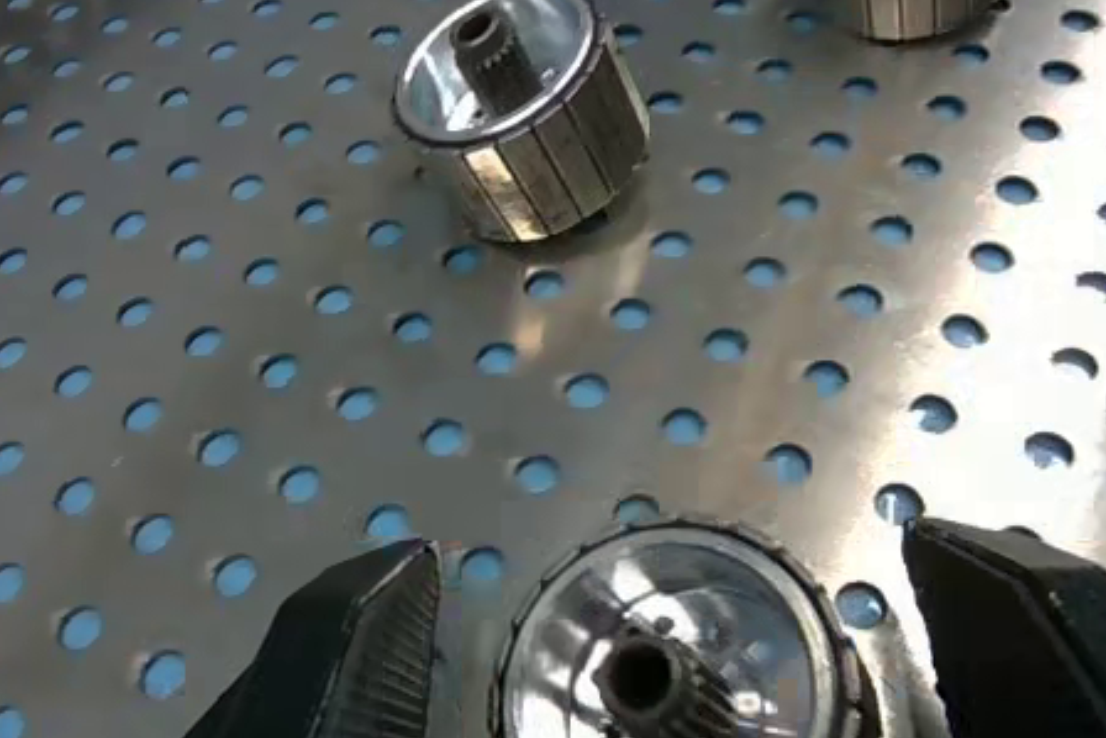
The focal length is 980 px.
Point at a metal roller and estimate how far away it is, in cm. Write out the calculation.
Pixel: (517, 99)
Edge pixels: (457, 8), (598, 211)
Size in pixels = √((598 − 457)² + (211 − 8)²) = 247 px
Real size ≈ 4.1 cm
Distance = focal length × real size / size in pixels = 980 × 4.1 / 247 = 16.3 cm
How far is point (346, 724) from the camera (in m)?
0.075
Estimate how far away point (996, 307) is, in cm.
13.8
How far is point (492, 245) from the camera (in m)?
0.167
